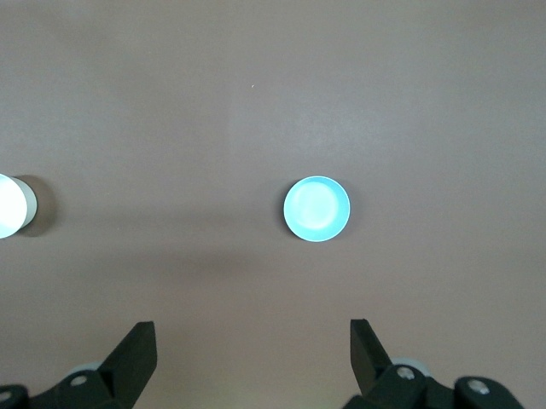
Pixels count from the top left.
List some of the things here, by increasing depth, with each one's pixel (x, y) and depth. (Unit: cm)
1. white cup: [18, 202], 59.3 cm
2. light blue cup: [316, 209], 63.5 cm

